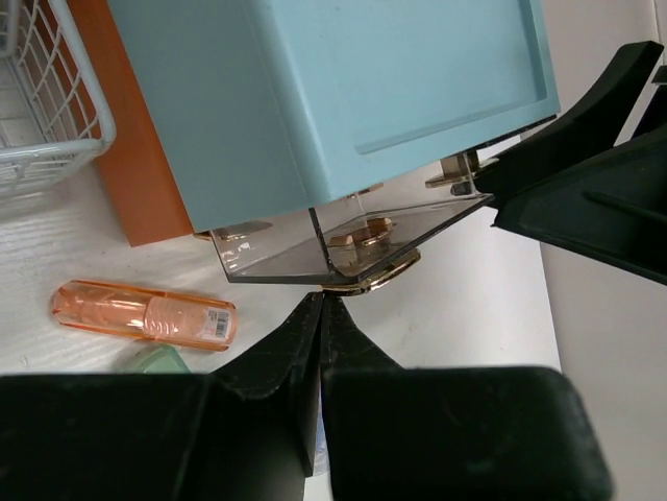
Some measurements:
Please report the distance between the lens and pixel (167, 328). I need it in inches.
It's 7.8 in away.

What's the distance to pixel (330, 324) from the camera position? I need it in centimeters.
Its depth is about 10.8 cm.

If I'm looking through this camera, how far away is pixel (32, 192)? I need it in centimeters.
Estimated at 17.5 cm.

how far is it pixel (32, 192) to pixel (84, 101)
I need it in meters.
Roughly 0.065 m.

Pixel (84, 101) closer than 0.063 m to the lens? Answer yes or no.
No

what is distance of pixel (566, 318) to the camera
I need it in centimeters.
54.1 cm, roughly.

